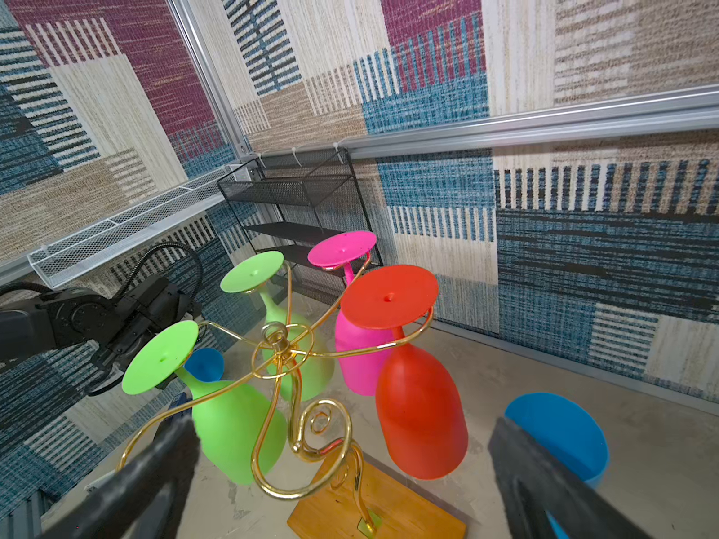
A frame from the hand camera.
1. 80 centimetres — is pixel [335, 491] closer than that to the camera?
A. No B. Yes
B.
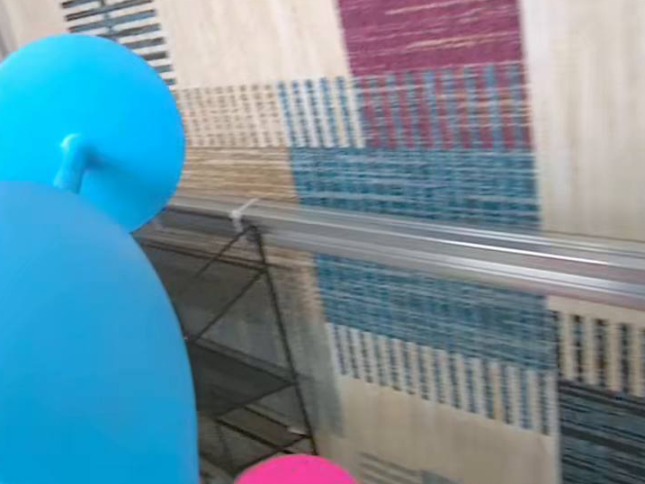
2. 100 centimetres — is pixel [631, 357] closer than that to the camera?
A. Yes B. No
A.
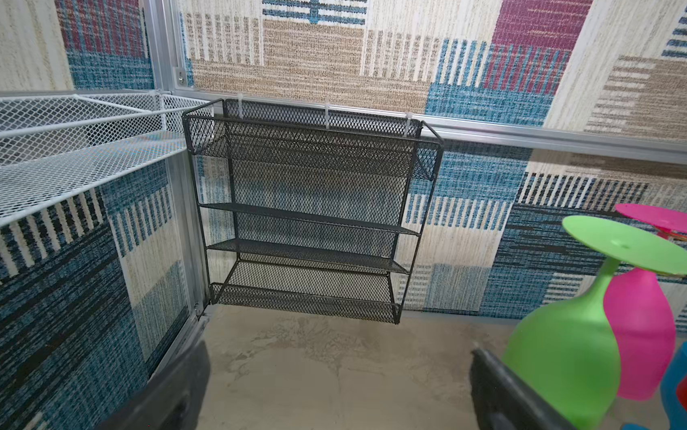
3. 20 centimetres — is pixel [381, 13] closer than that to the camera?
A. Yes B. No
B.
